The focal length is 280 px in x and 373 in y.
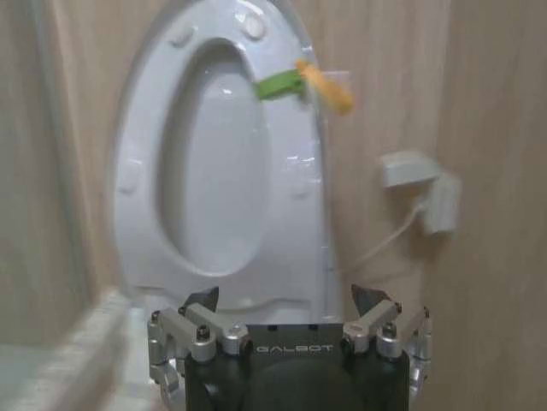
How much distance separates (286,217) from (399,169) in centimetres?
32.7

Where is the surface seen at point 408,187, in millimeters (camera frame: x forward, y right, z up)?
(706, 336, 44)

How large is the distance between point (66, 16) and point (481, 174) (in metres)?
1.078

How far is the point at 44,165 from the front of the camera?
795 mm

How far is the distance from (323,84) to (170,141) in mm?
261

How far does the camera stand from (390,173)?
615 millimetres

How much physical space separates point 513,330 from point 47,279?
1179mm

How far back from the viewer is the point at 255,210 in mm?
480

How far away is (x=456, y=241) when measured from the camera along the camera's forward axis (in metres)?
0.639

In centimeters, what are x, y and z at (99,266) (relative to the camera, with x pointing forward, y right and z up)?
(87.0, -56.1, -13.4)

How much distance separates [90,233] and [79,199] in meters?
0.083

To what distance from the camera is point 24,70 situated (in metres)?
0.749

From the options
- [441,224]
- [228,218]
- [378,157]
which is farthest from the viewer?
[378,157]

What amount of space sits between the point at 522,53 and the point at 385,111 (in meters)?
0.268

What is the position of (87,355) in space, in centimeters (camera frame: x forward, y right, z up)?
(45.0, -31.1, -17.9)

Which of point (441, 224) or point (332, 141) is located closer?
point (441, 224)

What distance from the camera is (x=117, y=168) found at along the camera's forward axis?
0.464m

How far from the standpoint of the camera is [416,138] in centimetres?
68.4

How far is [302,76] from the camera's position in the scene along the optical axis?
41.7 centimetres

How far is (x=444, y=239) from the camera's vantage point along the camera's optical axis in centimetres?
69.1

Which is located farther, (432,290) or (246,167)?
(432,290)

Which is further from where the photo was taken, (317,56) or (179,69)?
(317,56)

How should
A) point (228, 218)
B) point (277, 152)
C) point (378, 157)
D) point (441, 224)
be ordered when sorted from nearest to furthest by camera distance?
1. point (277, 152)
2. point (228, 218)
3. point (441, 224)
4. point (378, 157)
